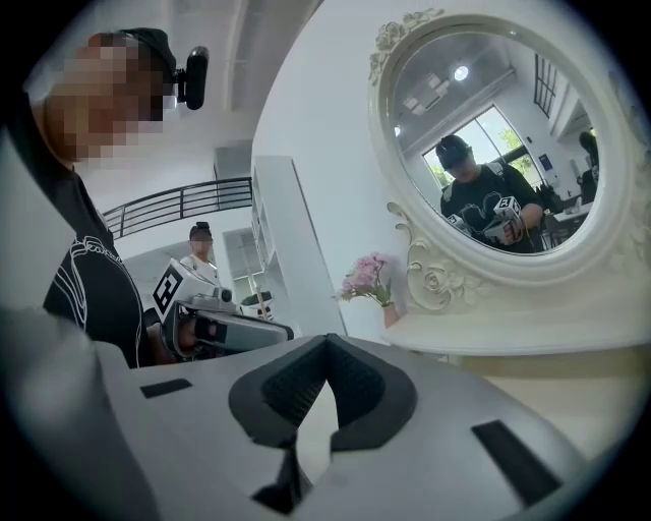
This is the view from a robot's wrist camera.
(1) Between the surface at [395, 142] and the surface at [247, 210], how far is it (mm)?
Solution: 3097 millimeters
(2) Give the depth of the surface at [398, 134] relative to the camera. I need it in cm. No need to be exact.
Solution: 32 centimeters
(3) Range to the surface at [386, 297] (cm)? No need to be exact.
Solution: 44 centimeters
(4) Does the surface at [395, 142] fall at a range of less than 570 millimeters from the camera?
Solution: yes
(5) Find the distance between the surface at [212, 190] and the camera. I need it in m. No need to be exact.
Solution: 2.74 meters
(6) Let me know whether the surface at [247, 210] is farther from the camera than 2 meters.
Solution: yes
